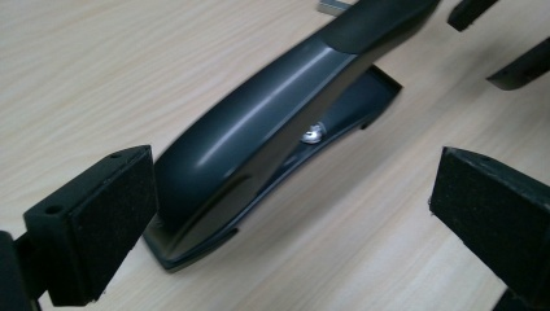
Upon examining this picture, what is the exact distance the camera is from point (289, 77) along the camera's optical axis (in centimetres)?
14.4

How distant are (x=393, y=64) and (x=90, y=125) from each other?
0.28 metres

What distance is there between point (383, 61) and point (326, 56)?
156 millimetres

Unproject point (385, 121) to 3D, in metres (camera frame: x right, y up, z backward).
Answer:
(0.095, 0.030, -0.242)

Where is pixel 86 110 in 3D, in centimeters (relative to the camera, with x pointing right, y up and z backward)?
(-15.7, 3.7, -23.3)

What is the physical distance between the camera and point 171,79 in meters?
0.25

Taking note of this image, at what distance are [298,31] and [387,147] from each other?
0.15m

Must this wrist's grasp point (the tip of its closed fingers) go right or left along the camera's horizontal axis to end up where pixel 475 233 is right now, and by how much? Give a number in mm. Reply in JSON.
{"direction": "right", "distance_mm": 46}

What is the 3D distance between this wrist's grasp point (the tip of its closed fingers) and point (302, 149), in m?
0.10

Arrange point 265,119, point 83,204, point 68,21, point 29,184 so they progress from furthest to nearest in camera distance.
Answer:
1. point 68,21
2. point 29,184
3. point 265,119
4. point 83,204

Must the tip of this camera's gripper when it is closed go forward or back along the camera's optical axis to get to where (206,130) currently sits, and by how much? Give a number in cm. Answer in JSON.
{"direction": "forward", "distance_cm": 3.0}

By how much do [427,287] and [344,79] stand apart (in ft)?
0.47

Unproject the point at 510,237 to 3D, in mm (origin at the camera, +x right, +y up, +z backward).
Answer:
(57, -20, -68)

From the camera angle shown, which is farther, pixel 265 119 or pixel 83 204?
pixel 265 119

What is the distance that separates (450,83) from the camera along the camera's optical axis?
0.27 metres

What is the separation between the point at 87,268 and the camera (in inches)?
2.41

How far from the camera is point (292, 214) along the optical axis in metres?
0.20

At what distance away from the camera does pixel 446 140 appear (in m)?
0.23

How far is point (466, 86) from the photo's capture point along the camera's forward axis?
265 millimetres

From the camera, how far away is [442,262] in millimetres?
190

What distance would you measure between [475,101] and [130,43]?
330 millimetres

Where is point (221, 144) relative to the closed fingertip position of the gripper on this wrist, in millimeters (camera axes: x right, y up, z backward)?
(-36, 7, -27)

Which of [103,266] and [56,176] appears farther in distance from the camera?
[56,176]

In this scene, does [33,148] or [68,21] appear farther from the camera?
[68,21]

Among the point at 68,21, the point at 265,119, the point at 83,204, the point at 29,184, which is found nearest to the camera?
the point at 83,204

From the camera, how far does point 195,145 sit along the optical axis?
0.461 feet

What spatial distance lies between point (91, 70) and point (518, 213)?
1.003ft
